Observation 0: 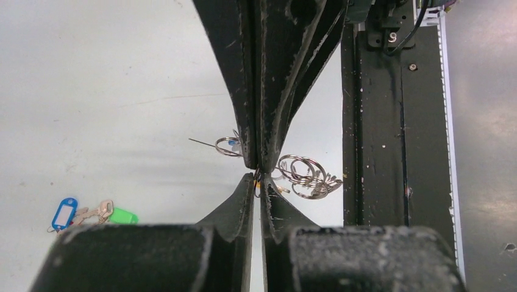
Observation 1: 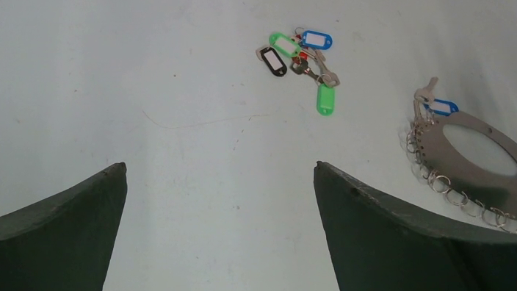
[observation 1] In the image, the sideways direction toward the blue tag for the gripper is right.
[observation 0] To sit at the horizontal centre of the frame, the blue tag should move right.
